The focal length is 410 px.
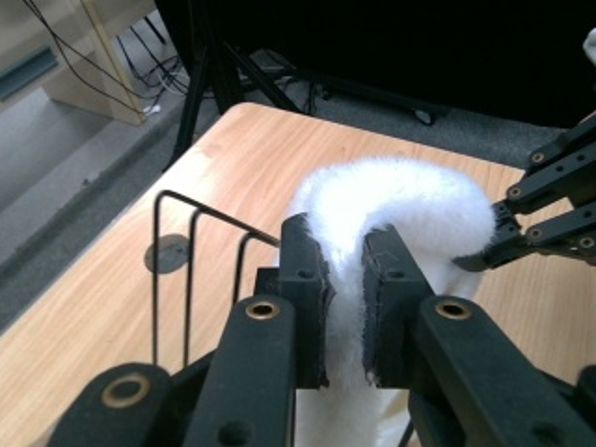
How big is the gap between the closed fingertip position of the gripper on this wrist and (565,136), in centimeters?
16.9

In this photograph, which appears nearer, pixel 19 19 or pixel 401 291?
pixel 401 291

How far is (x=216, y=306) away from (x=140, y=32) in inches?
76.85

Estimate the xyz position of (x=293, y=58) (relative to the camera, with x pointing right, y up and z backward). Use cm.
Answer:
(-1.8, 62.0, -151.9)

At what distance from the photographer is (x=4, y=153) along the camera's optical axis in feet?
5.16

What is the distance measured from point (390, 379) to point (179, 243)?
365 millimetres

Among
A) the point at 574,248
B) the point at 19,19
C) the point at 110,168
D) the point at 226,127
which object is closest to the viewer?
the point at 574,248

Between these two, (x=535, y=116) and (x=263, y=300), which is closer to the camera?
(x=263, y=300)

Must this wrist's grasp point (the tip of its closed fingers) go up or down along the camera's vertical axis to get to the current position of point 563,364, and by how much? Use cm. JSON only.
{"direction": "down", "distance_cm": 9.8}

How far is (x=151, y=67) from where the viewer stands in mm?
1830

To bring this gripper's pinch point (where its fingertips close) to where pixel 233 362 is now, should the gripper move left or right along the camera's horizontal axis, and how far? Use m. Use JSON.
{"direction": "left", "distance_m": 0.017}

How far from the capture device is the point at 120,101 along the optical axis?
4.677 feet

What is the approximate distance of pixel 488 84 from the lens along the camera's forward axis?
3.929 feet

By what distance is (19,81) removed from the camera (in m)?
1.18

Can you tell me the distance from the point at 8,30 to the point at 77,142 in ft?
1.65

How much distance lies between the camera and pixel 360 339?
0.292 feet

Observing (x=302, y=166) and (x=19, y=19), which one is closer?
(x=302, y=166)

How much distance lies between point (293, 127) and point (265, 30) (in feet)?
3.76

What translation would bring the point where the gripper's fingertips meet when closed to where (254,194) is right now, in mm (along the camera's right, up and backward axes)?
(-57, 40, -336)

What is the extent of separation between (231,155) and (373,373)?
1.437ft

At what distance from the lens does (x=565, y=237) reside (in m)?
0.19

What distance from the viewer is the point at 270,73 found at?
161.5cm

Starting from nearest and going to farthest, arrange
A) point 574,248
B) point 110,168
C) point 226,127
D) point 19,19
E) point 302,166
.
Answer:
point 574,248 → point 302,166 → point 226,127 → point 19,19 → point 110,168

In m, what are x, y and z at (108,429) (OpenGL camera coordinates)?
(-0.023, -0.025, -0.048)

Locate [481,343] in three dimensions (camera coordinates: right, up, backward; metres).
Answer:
(0.028, -0.018, -0.062)

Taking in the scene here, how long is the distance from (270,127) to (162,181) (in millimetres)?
152

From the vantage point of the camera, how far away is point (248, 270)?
1.268 ft
